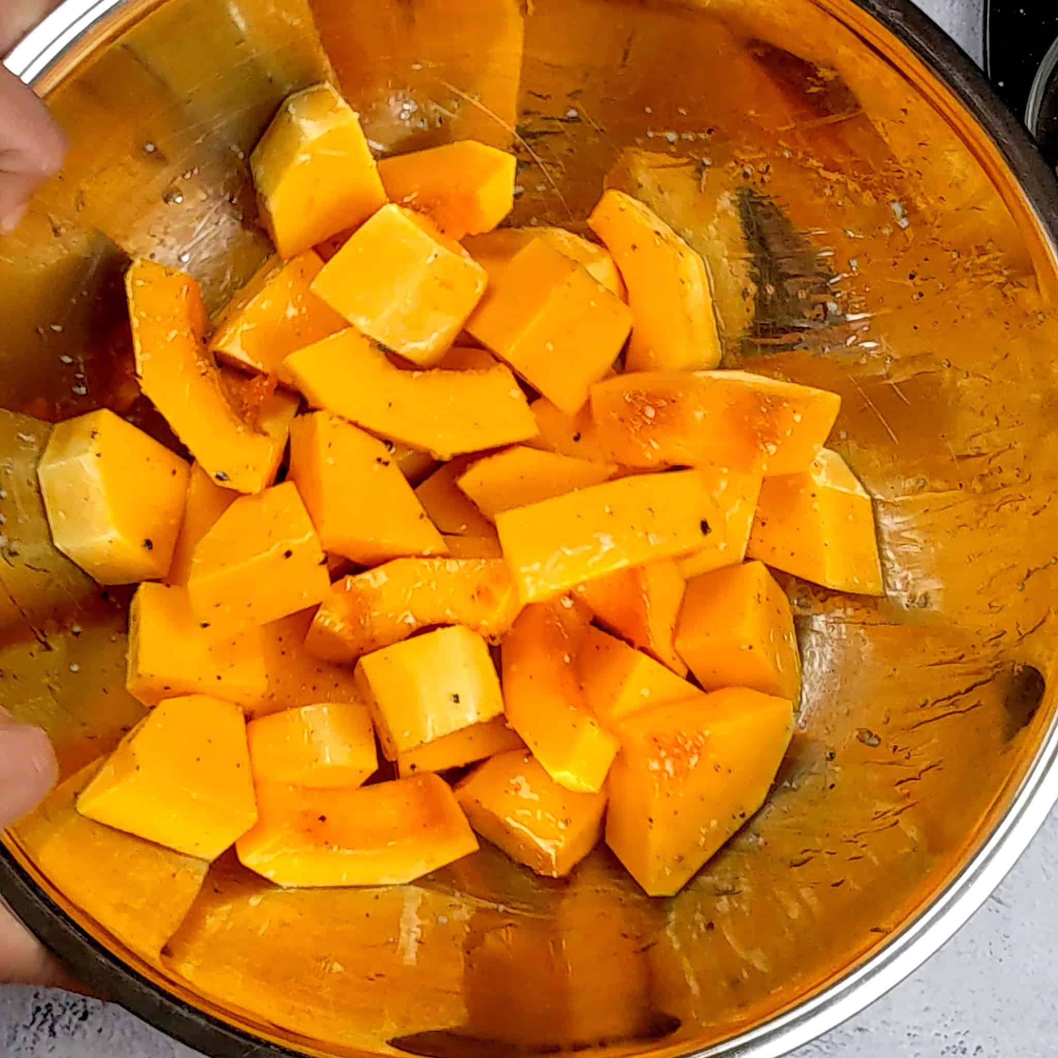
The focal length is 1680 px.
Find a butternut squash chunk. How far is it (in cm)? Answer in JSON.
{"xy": [413, 397], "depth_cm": 36.0}
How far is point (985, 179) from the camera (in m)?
0.340
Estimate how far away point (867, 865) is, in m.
0.343
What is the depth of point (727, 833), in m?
0.354
